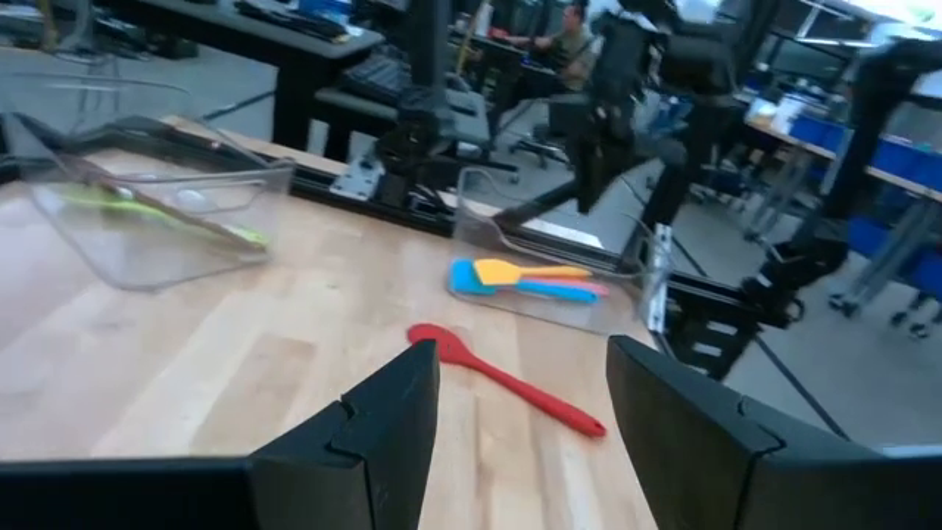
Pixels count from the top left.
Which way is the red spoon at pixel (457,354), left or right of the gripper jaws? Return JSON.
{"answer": "left"}
